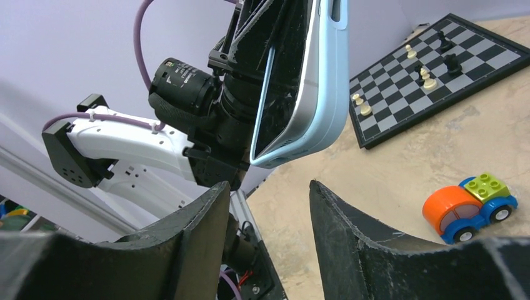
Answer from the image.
Prompt: How long would a straight line from the toy car at pixel 466,206 to the light-blue rubbery phone case at pixel 324,130 be? Tell me briefly.
Response: 13.0 inches

Prompt: Sanity check: how long is the toy car really? Tell me briefly.
Response: I'd put the toy car at 3.7 inches.

Prompt: Can you tell how far the light-blue rubbery phone case is from the camera? Tell me briefly.
Response: Depth: 3.5 inches.

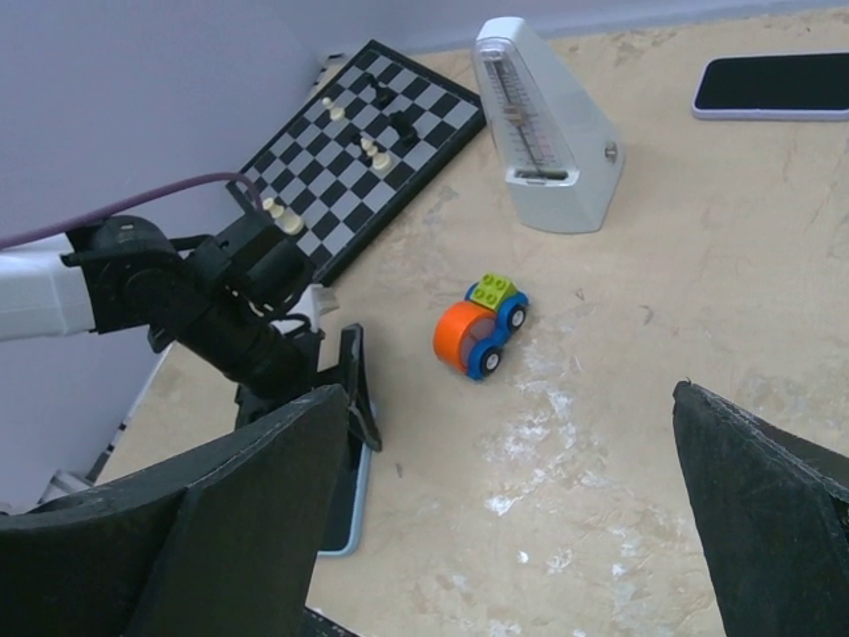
Prompt: How long would a straight line from the small toy car at pixel 482,319 to the phone at pixel 803,85 be? Tell me briefly.
Response: 14.7 inches

Prompt: Sanity check: how long is the small toy car really? Tell me briefly.
Response: I'd put the small toy car at 3.8 inches.

Prompt: Can you tell how far the small toy car is from the camera? Tell me briefly.
Response: Depth: 20.7 inches.

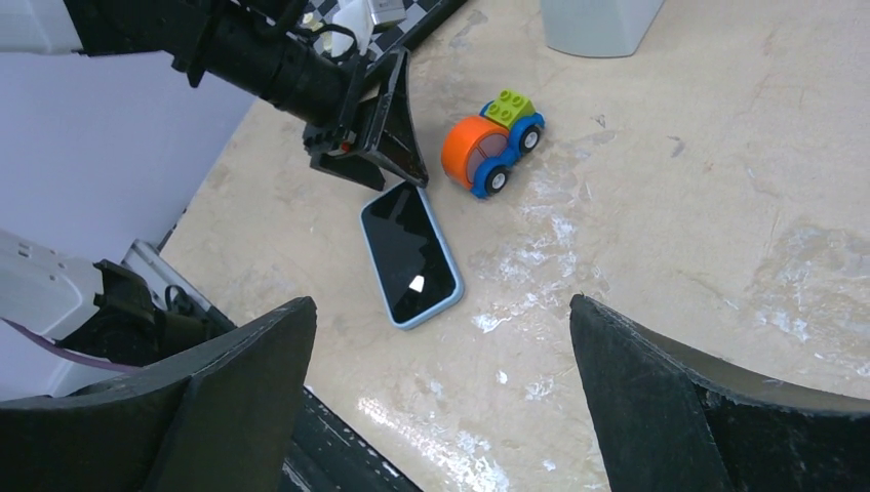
Prompt: How long would a straight line from the light-blue phone case at pixel 424,317 to the small toy car at pixel 497,135 be? Tell me briefly.
Response: 6.8 inches

Prompt: Can you tell how far the small toy car is from the camera? Tell me briefly.
Response: Depth: 15.4 inches.

